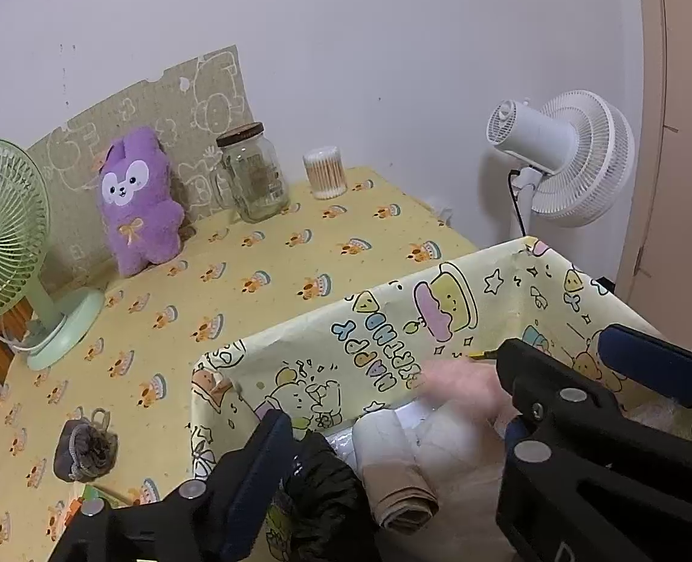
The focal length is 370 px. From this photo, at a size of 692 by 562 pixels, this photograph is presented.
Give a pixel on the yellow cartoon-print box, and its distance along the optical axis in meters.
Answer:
(380, 332), 0.185 meters

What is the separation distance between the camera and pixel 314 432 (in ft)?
0.615

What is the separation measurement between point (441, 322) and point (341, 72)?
1.818 ft

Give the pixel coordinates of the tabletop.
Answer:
(271, 259)

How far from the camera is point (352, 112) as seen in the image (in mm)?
625

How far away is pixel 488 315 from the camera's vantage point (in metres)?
0.199

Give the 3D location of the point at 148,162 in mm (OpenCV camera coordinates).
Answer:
(-303, -183, 491)

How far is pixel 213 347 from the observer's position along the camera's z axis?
1.095ft

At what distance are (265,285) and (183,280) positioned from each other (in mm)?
141

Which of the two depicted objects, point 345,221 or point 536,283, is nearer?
point 536,283

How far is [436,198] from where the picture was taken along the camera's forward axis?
76.6 cm

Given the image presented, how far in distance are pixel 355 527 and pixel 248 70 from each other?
0.630 meters

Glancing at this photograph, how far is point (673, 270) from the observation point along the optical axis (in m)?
0.821

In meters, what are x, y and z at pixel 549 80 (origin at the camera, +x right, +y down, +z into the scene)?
(0.451, -0.487, 0.685)

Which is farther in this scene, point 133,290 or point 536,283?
point 133,290

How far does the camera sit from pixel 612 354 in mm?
119

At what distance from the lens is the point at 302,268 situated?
15.96 inches

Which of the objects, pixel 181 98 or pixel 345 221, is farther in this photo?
pixel 181 98

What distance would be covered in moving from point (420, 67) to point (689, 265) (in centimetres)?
94.3
